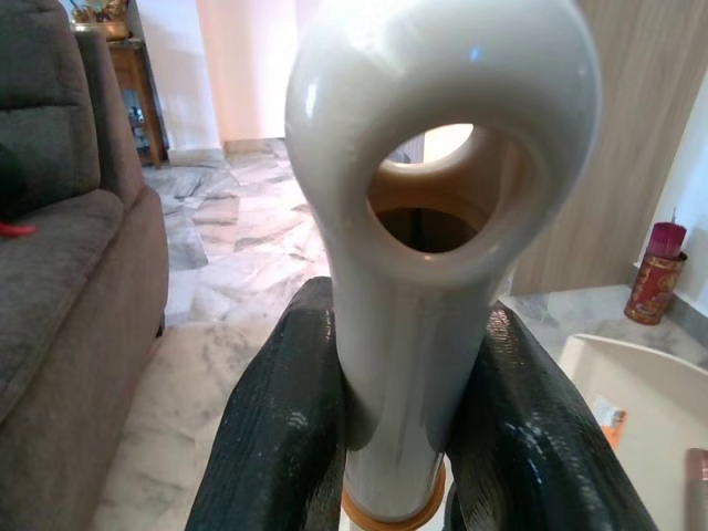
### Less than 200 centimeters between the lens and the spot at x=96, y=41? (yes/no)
Yes.

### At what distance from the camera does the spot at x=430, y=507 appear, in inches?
3.8 inches.

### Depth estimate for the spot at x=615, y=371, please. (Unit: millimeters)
651 millimeters.

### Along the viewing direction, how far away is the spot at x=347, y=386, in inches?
2.7 inches.

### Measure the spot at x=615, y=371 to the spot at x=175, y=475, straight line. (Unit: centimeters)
85.3 centimeters.

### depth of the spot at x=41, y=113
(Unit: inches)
33.5 inches.

